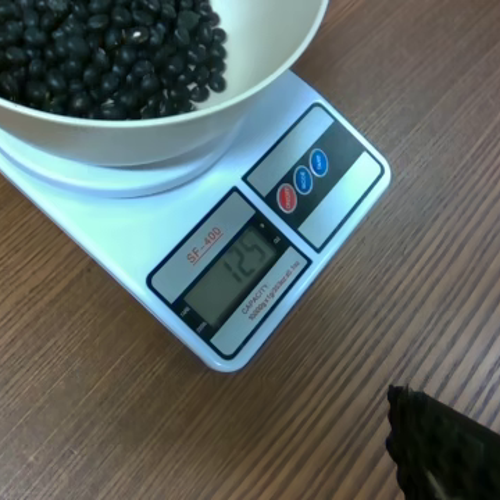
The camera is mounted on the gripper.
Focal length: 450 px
**In the gripper's own coordinates, how far up or down is the bowl near (x=272, y=27) from its approach axis? Round it.**
up 3in

**Test item: indicate whether the display near (x=240, y=265) is located left or right of the gripper.**
right

**Tell me the gap between the fingertips and the crisp scale near (x=217, y=227). Round it.**
5in

